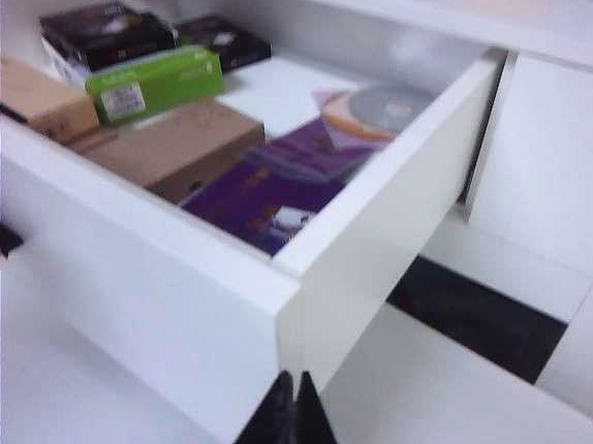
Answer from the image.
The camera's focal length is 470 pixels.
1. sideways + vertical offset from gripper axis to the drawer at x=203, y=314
left 5.5 centimetres; down 7.9 centimetres
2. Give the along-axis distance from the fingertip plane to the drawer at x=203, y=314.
roughly 9.3 centimetres
